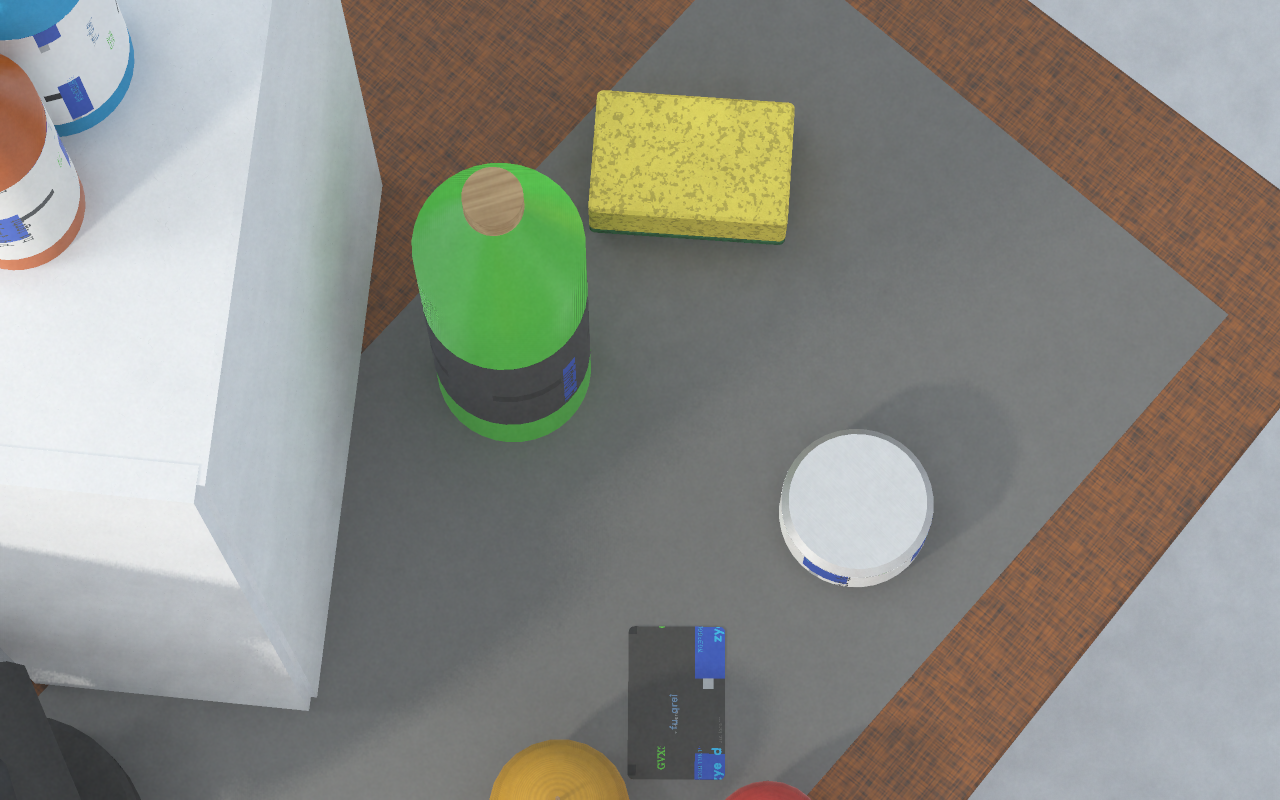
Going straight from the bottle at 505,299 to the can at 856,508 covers 1 foot.
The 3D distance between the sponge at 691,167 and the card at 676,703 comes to 1 foot.
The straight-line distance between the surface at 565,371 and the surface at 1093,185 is 1 foot.
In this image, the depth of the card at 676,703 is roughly 6 feet.
